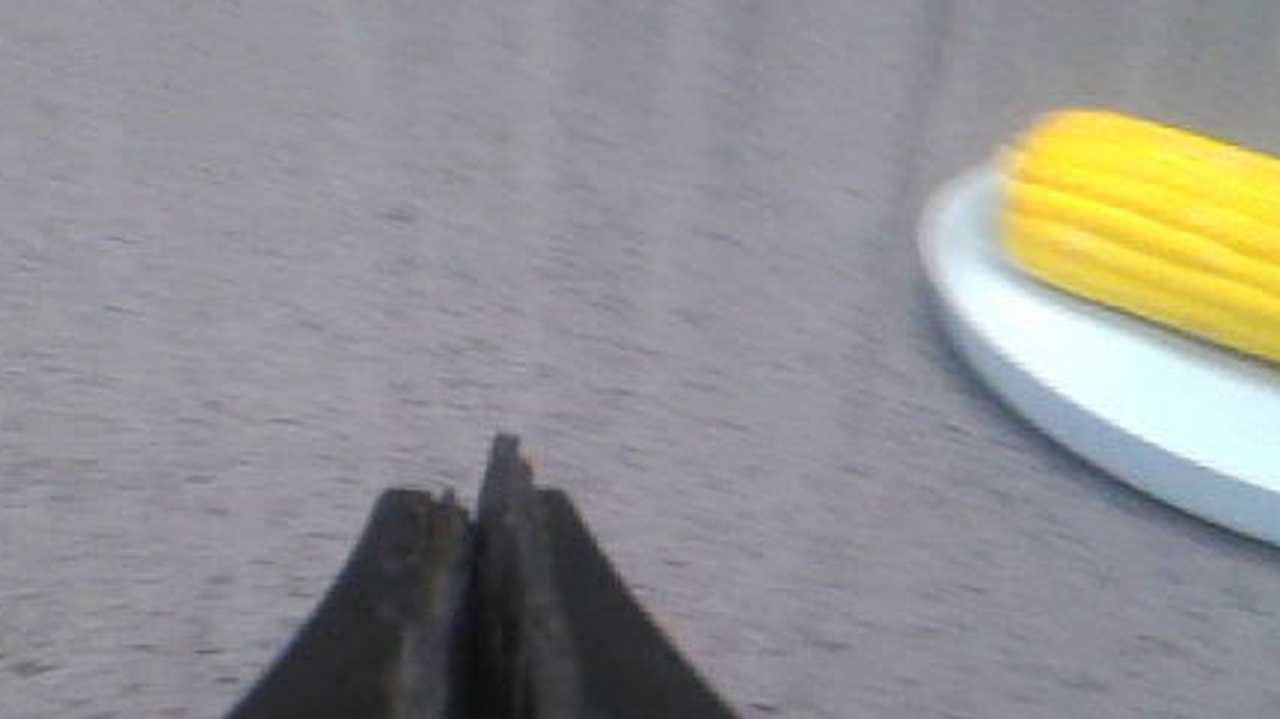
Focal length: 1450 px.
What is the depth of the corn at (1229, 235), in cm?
37.4
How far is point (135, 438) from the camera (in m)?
0.333
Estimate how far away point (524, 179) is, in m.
0.465
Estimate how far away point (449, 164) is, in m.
0.471
